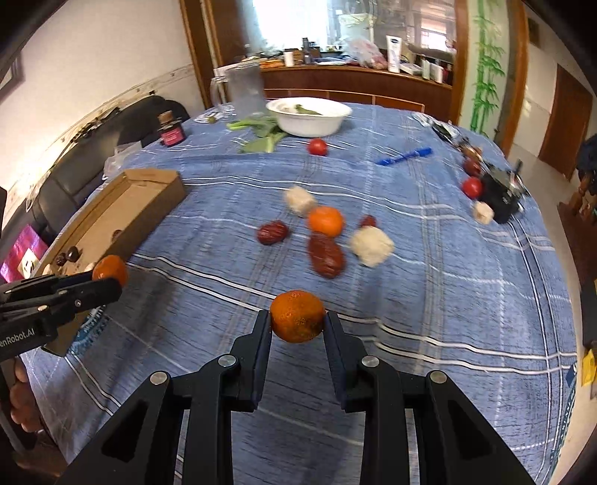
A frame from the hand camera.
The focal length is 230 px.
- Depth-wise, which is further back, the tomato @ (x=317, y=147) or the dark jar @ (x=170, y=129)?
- the dark jar
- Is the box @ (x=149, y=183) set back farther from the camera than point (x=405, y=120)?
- nope
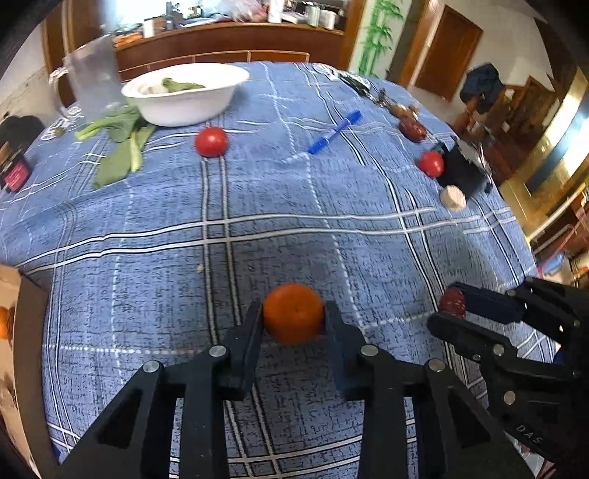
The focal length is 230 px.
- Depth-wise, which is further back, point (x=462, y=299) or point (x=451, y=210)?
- point (x=451, y=210)
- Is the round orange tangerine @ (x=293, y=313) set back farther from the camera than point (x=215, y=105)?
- nope
